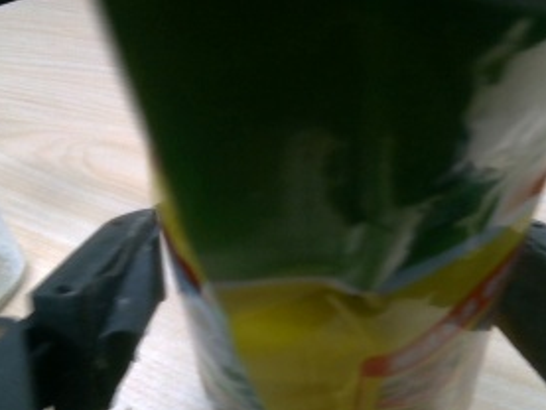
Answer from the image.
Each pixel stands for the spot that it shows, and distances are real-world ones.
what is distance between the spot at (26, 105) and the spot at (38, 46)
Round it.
13 centimeters
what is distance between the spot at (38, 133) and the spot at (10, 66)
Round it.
14 centimeters
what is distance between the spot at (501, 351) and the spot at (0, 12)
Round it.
61 centimeters
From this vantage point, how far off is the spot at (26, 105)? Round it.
32 centimeters
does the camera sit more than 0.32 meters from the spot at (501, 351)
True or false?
False
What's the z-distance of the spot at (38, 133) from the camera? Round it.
29 centimeters
